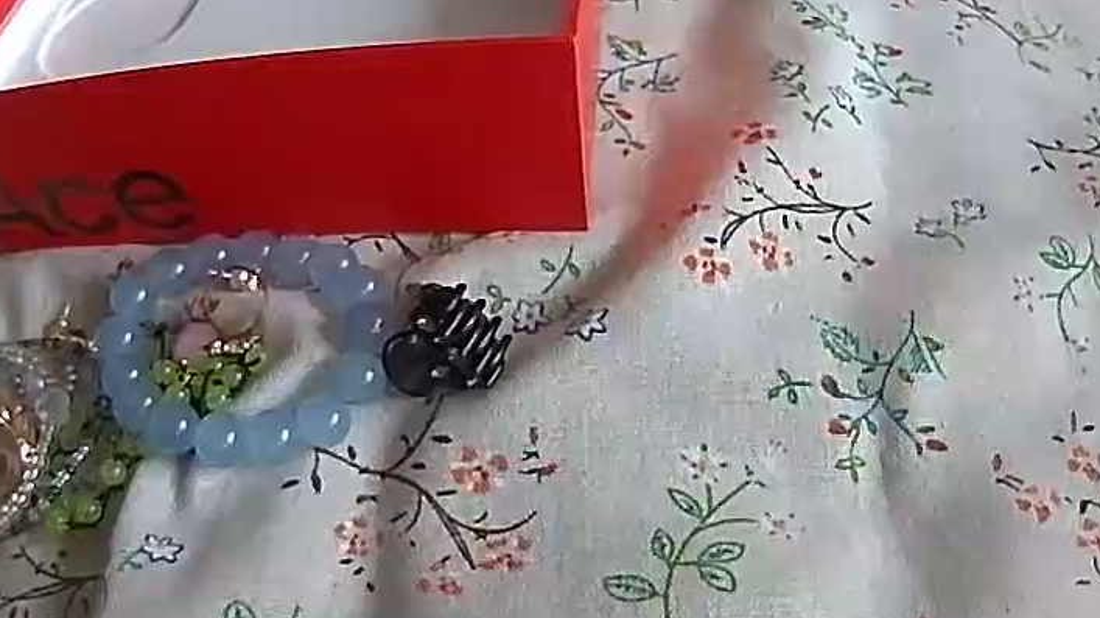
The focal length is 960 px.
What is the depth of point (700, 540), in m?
0.18
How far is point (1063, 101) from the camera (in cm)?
26.9
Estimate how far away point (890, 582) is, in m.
0.18
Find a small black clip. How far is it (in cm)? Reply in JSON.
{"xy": [450, 344], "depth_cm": 19.5}
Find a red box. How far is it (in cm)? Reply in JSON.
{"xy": [458, 126], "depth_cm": 19.9}
